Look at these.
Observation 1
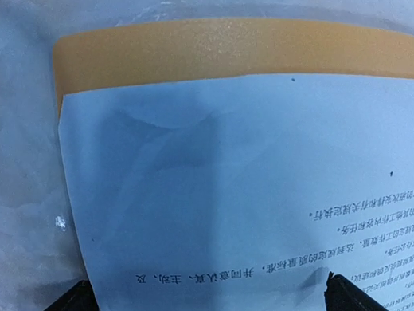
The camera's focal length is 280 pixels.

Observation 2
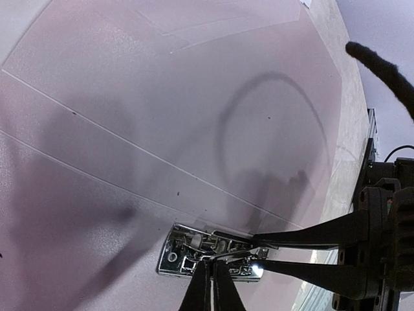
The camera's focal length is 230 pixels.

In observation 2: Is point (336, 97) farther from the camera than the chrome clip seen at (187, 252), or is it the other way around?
point (336, 97)
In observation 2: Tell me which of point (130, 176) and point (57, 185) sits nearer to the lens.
point (57, 185)
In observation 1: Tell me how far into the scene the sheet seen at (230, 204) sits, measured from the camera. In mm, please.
93 mm
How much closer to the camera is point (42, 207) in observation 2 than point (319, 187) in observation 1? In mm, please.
23 mm
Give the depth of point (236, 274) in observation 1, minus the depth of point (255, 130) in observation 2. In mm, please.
-57 mm
